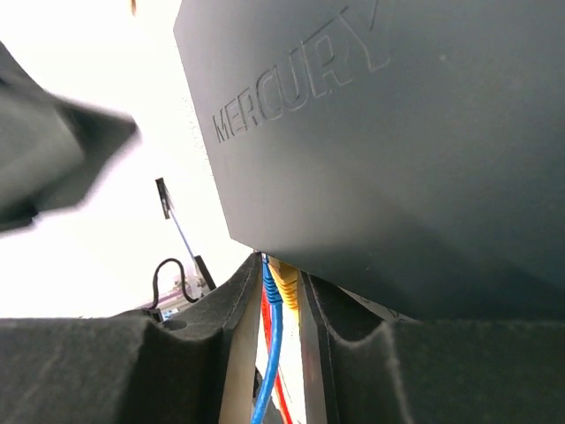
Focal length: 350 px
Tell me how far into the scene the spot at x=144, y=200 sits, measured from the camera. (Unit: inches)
25.2 in
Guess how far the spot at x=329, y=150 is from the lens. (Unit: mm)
77 mm
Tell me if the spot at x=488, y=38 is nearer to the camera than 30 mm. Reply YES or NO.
NO
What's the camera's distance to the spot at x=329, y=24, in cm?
6.4 cm
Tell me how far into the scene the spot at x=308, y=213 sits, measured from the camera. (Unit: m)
0.094 m
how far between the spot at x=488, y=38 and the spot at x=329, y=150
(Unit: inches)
1.5 in
